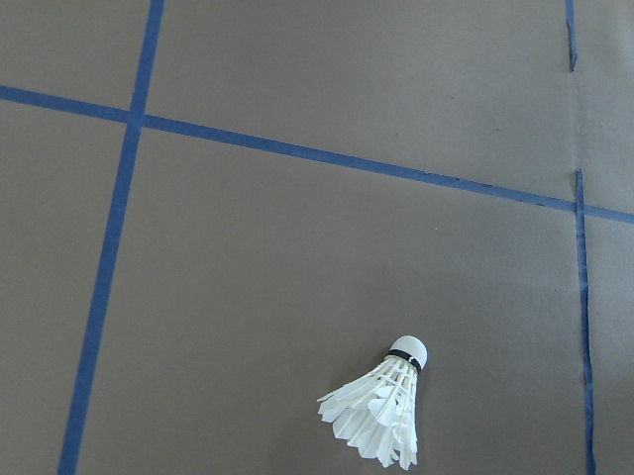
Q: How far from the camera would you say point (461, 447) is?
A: about 35.8 centimeters
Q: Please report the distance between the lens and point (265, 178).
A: about 35.3 centimeters
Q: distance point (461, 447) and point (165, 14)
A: about 40.1 centimeters
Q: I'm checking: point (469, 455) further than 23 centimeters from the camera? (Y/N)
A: Y
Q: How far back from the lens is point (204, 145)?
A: about 34.4 centimeters
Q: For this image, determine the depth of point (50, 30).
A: about 32.7 centimeters
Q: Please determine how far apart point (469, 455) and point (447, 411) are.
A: about 3.8 centimeters
